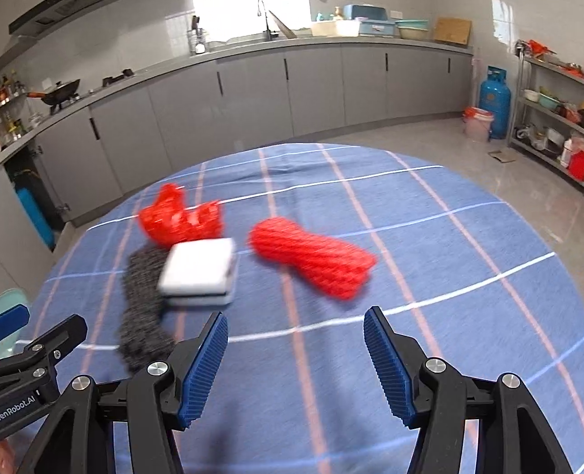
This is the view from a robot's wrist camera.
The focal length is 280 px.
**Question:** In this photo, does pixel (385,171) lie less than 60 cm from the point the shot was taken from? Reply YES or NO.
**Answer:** YES.

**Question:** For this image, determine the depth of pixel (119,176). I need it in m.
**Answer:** Around 1.505 m.

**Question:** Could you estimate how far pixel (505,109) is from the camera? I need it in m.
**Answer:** Around 1.699 m.

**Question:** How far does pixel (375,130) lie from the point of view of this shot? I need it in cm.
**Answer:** Around 206.6 cm.

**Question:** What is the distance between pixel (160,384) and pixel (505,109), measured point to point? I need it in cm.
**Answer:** Around 277.2 cm.

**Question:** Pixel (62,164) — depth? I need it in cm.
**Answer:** Around 124.7 cm.

